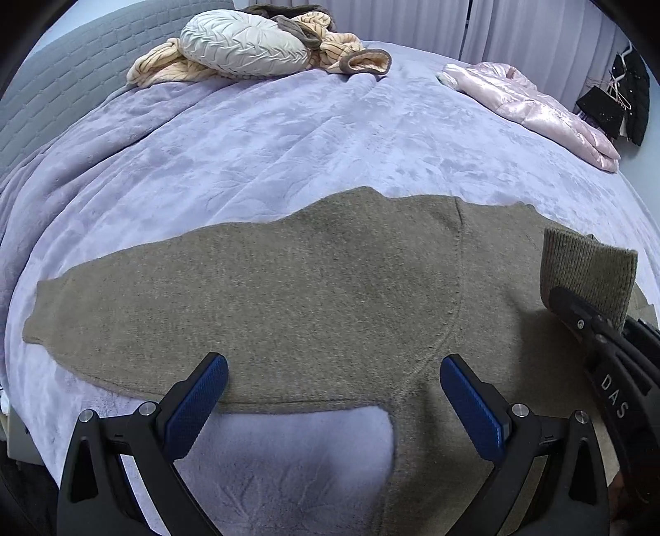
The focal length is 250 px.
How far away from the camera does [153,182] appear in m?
0.239

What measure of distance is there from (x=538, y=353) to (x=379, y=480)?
139 millimetres

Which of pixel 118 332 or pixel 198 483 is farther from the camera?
pixel 118 332

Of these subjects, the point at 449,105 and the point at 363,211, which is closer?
the point at 363,211

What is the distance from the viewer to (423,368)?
13.5cm

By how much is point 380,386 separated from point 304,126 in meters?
0.320

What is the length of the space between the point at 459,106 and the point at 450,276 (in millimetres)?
424

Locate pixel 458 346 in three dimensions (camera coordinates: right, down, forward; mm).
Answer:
(79, 40, 142)

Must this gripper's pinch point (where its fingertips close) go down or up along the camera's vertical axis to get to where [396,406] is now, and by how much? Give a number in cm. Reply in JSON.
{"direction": "down", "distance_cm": 3.3}

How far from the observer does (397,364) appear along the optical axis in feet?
0.446

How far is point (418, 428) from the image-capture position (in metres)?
0.117

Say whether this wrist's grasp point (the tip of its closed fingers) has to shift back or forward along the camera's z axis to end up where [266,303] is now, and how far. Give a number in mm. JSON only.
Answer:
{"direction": "forward", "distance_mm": 24}

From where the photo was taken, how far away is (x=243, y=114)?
0.334m

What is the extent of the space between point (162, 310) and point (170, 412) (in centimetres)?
10.8

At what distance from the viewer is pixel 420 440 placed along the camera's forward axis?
113 millimetres

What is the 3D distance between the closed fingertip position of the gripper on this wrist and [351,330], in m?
0.021

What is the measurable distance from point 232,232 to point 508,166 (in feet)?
1.162

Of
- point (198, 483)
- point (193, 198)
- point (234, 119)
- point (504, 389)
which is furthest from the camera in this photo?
point (234, 119)

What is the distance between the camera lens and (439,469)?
104 millimetres

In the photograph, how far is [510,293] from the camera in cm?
16.4

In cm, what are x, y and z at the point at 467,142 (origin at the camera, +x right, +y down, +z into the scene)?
(19.4, -20.0, 28.8)

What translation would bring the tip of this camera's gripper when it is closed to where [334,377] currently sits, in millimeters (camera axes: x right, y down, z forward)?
(2, 16, -1)

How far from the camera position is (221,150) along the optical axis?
26.9cm

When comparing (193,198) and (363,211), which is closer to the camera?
(363,211)

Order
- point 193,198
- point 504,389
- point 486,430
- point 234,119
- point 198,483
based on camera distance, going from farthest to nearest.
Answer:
point 234,119, point 193,198, point 504,389, point 198,483, point 486,430

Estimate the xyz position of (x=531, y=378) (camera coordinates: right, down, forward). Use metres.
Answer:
(0.137, 0.066, 0.127)

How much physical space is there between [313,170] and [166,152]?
23.8 centimetres
